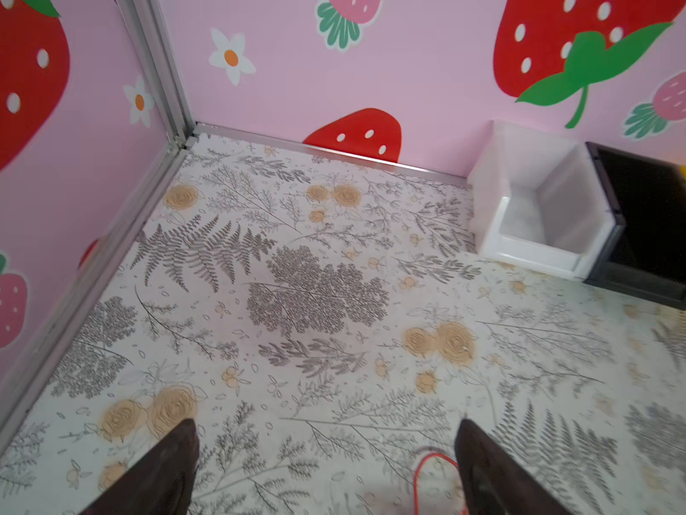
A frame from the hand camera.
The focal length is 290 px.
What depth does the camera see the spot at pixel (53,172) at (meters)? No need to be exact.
0.28 meters

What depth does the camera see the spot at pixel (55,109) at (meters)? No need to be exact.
0.27 meters

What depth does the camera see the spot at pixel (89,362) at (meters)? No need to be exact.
0.25 meters

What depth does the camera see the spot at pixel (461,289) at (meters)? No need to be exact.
0.35 meters

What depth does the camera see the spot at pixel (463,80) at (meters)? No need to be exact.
0.39 meters

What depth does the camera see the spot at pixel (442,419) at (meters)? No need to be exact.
0.27 meters

